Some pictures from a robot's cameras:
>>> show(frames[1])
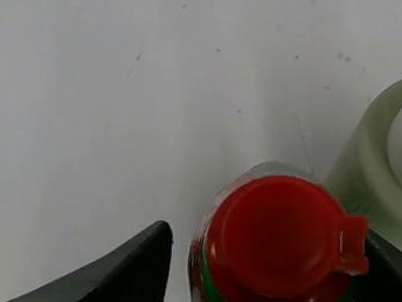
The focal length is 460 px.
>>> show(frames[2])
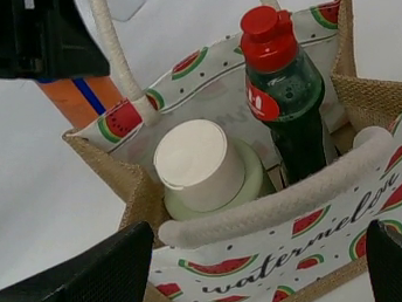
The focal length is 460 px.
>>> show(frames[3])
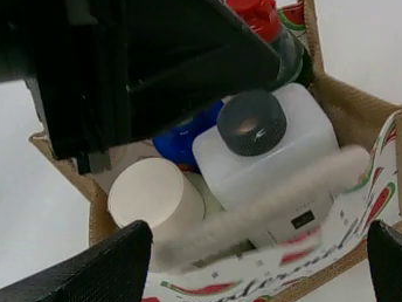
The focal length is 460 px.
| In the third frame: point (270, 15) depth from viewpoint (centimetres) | 25 |
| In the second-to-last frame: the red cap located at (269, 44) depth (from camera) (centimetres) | 25 |
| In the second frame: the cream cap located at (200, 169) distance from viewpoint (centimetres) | 27 |
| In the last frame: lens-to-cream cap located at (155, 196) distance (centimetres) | 27 |
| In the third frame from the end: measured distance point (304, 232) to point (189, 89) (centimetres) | 20 |
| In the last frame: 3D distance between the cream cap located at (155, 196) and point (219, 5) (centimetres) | 13 |
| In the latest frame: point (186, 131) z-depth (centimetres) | 30 |
